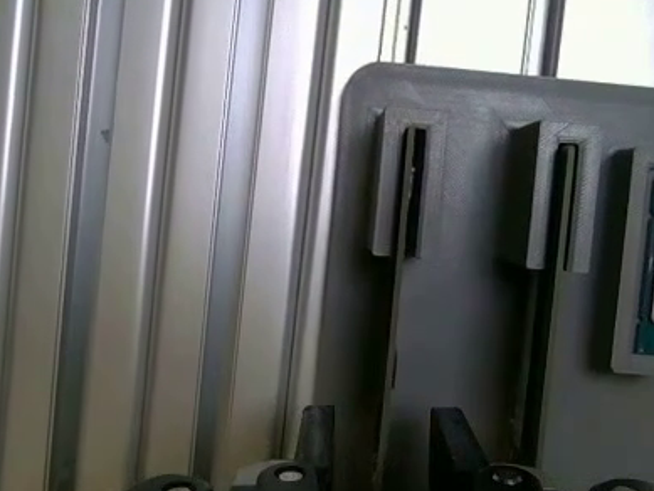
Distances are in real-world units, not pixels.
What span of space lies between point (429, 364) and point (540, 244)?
4.6cm

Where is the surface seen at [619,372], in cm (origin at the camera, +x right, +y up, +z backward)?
(7.5, -3.3, -16.9)

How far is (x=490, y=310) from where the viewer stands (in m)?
0.18

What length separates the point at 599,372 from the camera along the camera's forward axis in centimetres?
17.9

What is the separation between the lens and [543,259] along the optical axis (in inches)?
6.12

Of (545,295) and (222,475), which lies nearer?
(545,295)

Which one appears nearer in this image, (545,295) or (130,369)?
(545,295)

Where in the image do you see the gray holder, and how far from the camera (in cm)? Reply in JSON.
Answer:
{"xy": [468, 332], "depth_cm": 17.8}

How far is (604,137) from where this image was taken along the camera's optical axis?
0.579 ft

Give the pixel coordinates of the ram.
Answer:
(395, 345)

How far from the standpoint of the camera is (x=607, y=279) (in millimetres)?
175

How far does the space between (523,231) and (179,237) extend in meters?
0.09

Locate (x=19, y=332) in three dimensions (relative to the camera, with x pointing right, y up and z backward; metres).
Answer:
(-0.085, -0.024, -0.183)

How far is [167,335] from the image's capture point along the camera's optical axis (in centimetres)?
18.5

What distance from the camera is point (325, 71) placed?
18.2cm

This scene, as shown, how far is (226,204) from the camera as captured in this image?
18.5cm

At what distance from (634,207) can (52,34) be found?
161 mm

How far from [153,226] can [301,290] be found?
0.04 meters

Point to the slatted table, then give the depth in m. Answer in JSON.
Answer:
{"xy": [47, 163], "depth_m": 0.182}
